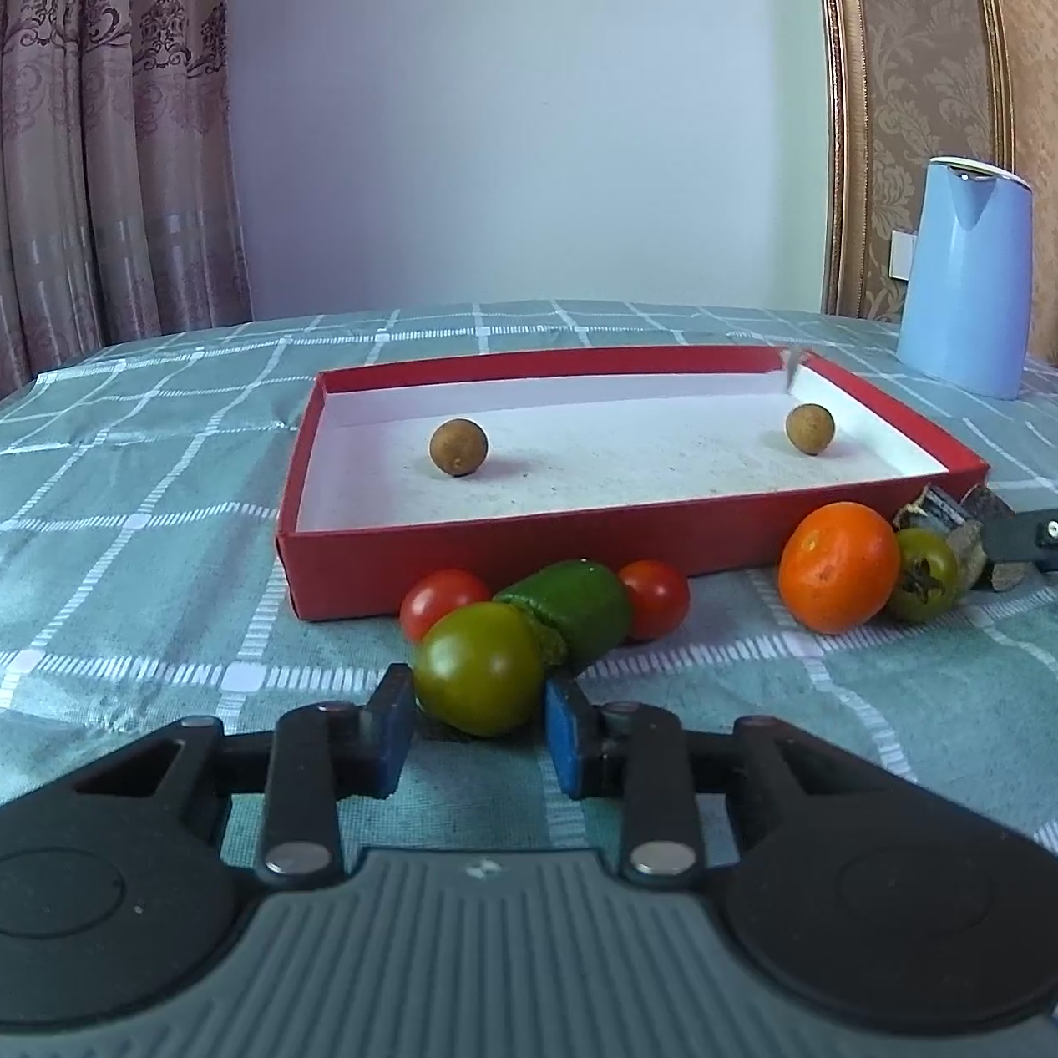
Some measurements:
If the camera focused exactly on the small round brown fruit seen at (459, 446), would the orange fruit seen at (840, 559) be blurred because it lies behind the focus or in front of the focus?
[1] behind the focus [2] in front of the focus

2

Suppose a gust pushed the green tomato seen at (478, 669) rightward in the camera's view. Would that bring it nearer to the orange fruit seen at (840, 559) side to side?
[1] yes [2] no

1

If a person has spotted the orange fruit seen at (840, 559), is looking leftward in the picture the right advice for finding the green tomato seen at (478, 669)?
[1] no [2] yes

2

